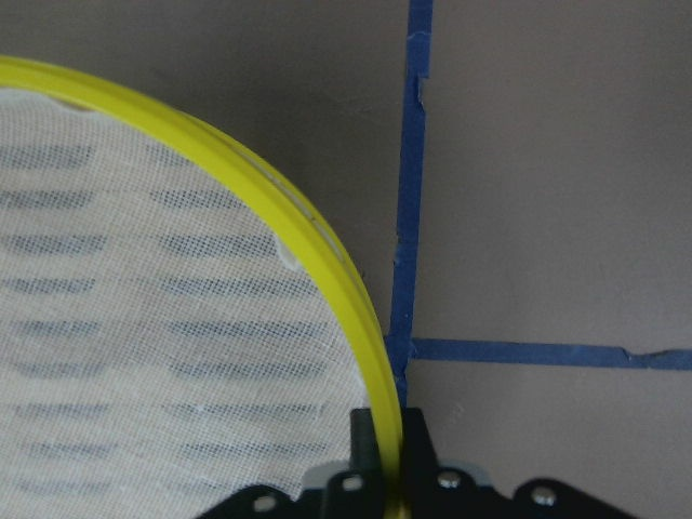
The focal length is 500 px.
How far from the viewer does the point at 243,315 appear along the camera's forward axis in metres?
0.169

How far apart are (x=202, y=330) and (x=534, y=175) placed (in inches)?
5.95

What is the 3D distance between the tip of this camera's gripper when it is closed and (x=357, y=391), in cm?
1.7

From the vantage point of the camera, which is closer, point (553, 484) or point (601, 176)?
point (553, 484)

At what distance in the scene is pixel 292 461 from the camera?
0.176 metres

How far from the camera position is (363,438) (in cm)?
13.7

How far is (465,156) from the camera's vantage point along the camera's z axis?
21.7 centimetres

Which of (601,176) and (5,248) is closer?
(5,248)

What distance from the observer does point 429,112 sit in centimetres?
21.4

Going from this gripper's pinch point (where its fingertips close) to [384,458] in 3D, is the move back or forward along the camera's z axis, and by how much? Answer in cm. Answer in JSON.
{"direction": "back", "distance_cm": 2.3}

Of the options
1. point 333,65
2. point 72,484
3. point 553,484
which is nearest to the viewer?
point 553,484

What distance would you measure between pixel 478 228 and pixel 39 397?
18.3 cm

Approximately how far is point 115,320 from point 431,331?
0.428ft

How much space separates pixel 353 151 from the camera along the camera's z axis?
21.6 cm

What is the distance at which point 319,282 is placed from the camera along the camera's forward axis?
0.421 ft

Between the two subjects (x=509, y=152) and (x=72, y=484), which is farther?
(x=509, y=152)

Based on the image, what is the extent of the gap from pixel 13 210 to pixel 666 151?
255 millimetres

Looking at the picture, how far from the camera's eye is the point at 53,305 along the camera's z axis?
0.171 metres

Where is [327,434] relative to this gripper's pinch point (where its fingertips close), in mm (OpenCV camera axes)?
(-19, 2, 11)

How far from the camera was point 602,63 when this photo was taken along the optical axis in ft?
0.695

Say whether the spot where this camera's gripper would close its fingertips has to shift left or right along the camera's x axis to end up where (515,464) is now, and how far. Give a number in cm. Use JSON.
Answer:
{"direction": "right", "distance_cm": 6.7}

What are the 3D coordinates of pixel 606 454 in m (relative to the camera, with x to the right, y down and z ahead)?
(0.121, 0.092, 0.236)

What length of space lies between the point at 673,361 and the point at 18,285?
270mm

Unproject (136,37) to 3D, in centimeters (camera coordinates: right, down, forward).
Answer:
(-8.9, -9.3, 21.0)

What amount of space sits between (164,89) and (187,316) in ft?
0.339

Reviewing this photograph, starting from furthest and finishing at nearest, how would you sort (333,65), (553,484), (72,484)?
1. (333,65)
2. (72,484)
3. (553,484)

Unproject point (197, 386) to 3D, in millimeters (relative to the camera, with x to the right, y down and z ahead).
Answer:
(-52, 44, 175)
